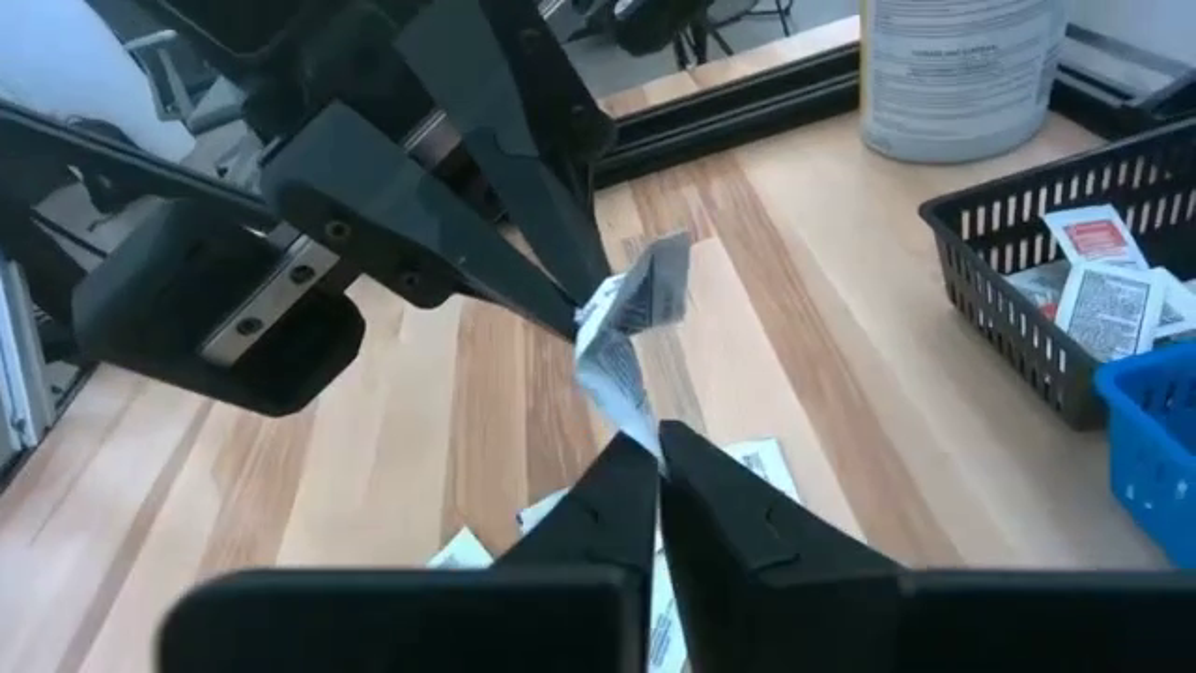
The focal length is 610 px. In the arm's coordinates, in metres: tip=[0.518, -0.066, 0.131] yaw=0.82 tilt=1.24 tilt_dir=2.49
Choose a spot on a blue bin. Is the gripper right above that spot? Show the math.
Blue bin: at (1148, 382)
Where the gripper would land: below the image
Offset right in the image ≈ 0.139 m
Offset up in the image ≈ 0.062 m
Image right, in the arm's axes = (cos(yaw), sin(yaw)) = (cos(0.82), sin(0.82)) = (0.682, 0.731)
Image up, in the arm's axes = (-sin(yaw), cos(yaw)) = (-0.731, 0.682)
Move = offset right × image right + offset up × image up = 0.139 × (0.682, 0.731) + 0.062 × (-0.731, 0.682) = (0.049, 0.144) m
New position = tip + move = (0.518, -0.066) + (0.049, 0.144) = (0.567, 0.078) m
Length of the move = √(0.049² + 0.144²) = 0.152 m
Lined up (within 0.02 m)? 0.152 ≥ 0.02, so no
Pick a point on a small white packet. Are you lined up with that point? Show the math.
Small white packet: at (1110, 305)
Where the gripper would land: below the image
Offset right in the image ≈ 0.170 m
Offset up in the image ≈ 0.122 m
Image right, in the arm's axes = (cos(yaw), sin(yaw)) = (cos(0.82), sin(0.82)) = (0.682, 0.731)
Image up, in the arm's axes = (-sin(yaw), cos(yaw)) = (-0.731, 0.682)
Move = offset right × image right + offset up × image up = 0.170 × (0.682, 0.731) + 0.122 × (-0.731, 0.682) = (0.027, 0.207) m
New position = tip + move = (0.518, -0.066) + (0.027, 0.207) = (0.545, 0.141) m
Length of the move = √(0.027² + 0.207²) = 0.209 m
Lined up (within 0.02 m)? 0.209 ≥ 0.02, so no
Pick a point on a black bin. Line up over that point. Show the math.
Black bin: at (1135, 174)
Where the gripper would land: below the image
Offset right in the image ≈ 0.209 m
Offset up in the image ≈ 0.180 m
Image right, in the arm's axes = (cos(yaw), sin(yaw)) = (cos(0.82), sin(0.82)) = (0.682, 0.731)
Image up, in the arm's axes = (-sin(yaw), cos(yaw)) = (-0.731, 0.682)
Move = offset right × image right + offset up × image up = 0.209 × (0.682, 0.731) + 0.180 × (-0.731, 0.682) = (0.011, 0.276) m
New position = tip + move = (0.518, -0.066) + (0.011, 0.276) = (0.529, 0.210) m
Length of the move = √(0.011² + 0.276²) = 0.276 m
Lined up already (within 0.02 m)? 0.276 ≥ 0.02, so no
